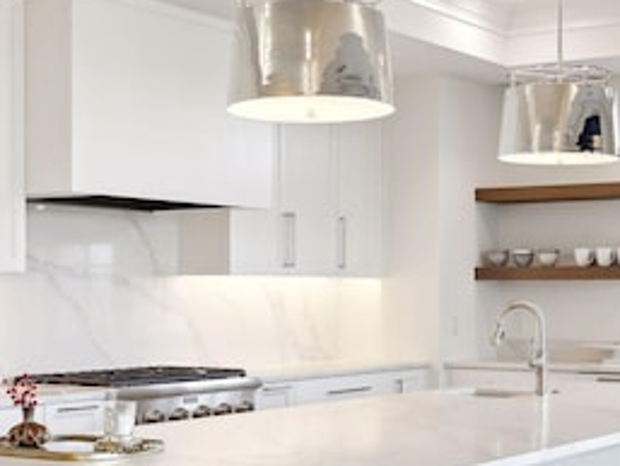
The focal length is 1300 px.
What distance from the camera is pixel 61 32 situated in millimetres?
4953

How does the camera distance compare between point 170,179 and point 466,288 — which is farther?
point 466,288

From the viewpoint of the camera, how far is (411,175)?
6.93m

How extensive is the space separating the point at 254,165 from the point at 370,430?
2.68m

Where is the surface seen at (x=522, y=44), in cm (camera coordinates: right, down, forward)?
(108, -96, 660)

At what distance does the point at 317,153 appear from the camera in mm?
6546

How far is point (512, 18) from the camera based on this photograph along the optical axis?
6551mm

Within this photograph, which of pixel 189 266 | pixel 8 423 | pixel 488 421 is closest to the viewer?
pixel 488 421

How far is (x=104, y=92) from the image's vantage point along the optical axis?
16.6ft

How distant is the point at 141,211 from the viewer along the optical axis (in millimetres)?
5906

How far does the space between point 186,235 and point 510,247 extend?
2060 mm

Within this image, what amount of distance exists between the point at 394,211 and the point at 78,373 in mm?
2169

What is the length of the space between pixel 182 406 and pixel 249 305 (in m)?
1.37

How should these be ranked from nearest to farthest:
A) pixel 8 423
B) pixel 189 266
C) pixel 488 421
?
pixel 488 421
pixel 8 423
pixel 189 266

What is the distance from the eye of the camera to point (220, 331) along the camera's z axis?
637 centimetres

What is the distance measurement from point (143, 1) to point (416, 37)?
51.3 inches

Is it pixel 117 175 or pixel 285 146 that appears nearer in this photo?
pixel 117 175

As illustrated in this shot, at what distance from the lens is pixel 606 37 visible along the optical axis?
6308 millimetres

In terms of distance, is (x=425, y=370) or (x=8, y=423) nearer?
(x=8, y=423)

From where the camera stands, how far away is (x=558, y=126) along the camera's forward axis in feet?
13.4

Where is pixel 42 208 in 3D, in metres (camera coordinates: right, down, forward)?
(-1.08, -0.09, 5.46)

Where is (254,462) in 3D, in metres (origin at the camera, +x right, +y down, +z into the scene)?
(-0.12, 0.48, 2.76)

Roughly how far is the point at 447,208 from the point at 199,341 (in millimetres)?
1545
